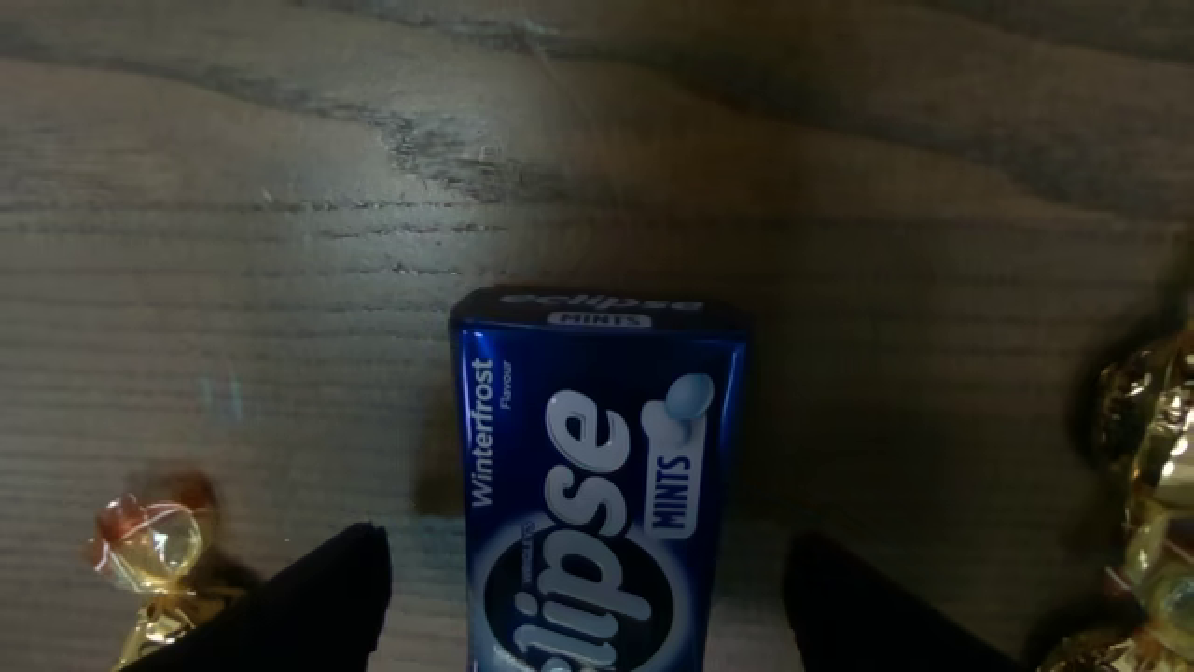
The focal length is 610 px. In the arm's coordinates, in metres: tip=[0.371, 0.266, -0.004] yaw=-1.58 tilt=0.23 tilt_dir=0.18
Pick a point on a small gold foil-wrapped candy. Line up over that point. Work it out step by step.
Small gold foil-wrapped candy: at (152, 549)
Spot straight below the gripper: (595, 529)
Offset right in the image ≈ -0.075 m
Offset up in the image ≈ -0.007 m
Image right, in the arm's axes = (cos(yaw), sin(yaw)) = (cos(-1.58), sin(-1.58)) = (-0.009, -1.000)
Image up, in the arm's axes = (-sin(yaw), cos(yaw)) = (1.000, -0.009)
Move = offset right * image right + offset up * image up = -0.075 * (-0.009, -1.000) + (-0.007) * (1.000, -0.009) = (-0.006, 0.075) m
Goal = tip + move = (0.371, 0.266) + (-0.006, 0.075) = (0.365, 0.341) m
Distance to move = sqrt((-0.006)^2 + 0.075^2) = 0.075 m
Already lined up (within 0.02 m)? 0.075 >= 0.02, so no
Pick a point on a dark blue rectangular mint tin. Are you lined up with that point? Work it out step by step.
Dark blue rectangular mint tin: at (597, 465)
Spot straight below the gripper: (595, 529)
Offset right in the image ≈ 0.001 m
Offset up in the image ≈ 0.020 m
Image right, in the arm's axes = (cos(yaw), sin(yaw)) = (cos(-1.58), sin(-1.58)) = (-0.009, -1.000)
Image up, in the arm's axes = (-sin(yaw), cos(yaw)) = (1.000, -0.009)
Move = offset right * image right + offset up * image up = 0.001 * (-0.009, -1.000) + 0.020 * (1.000, -0.009) = (0.020, -0.001) m
Goal = tip + move = (0.371, 0.266) + (0.020, -0.001) = (0.391, 0.265) m
Distance to move = sqrt(0.020^2 + (-0.001)^2) = 0.02002 m
Lined up (within 0.02 m)? 0.02002 >= 0.02, so no
